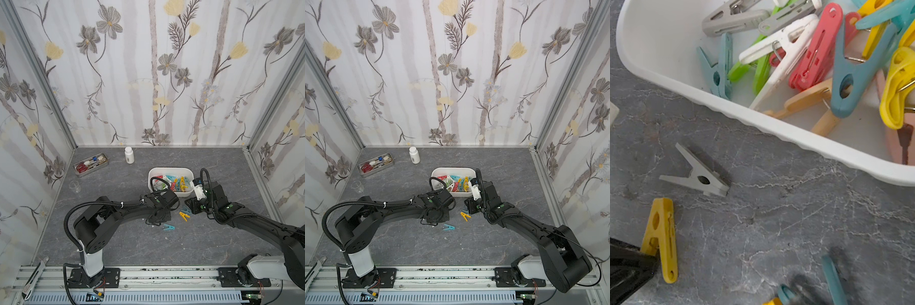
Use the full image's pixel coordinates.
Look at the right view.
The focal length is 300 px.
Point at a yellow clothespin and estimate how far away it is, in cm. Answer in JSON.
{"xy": [661, 237], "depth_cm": 21.0}
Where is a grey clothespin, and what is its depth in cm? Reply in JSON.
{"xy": [697, 177], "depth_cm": 21.4}
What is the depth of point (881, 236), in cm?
17.1
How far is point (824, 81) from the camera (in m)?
0.193
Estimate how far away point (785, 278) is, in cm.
18.4
